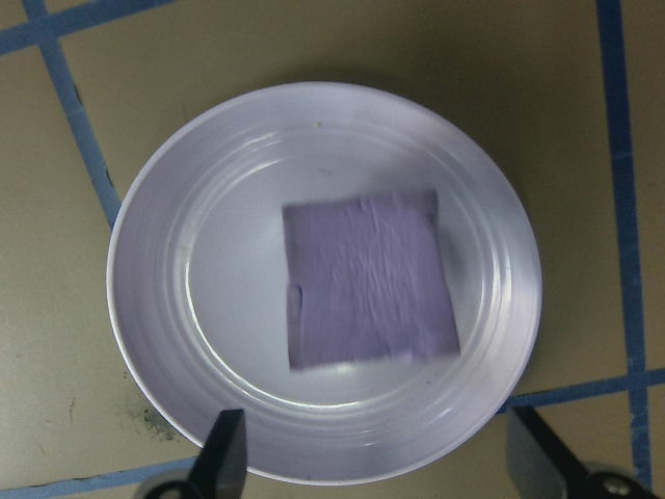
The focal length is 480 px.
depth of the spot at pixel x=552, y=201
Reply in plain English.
In camera coordinates, the spot at pixel x=552, y=201 has a depth of 229mm.
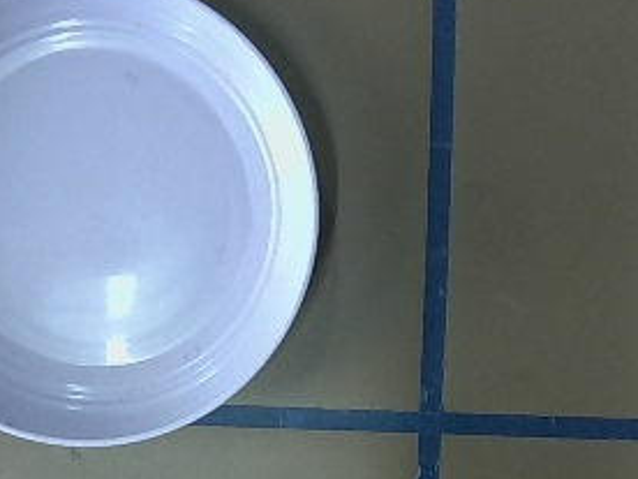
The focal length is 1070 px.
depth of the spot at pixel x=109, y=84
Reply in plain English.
In camera coordinates, the spot at pixel x=109, y=84 has a depth of 468mm.
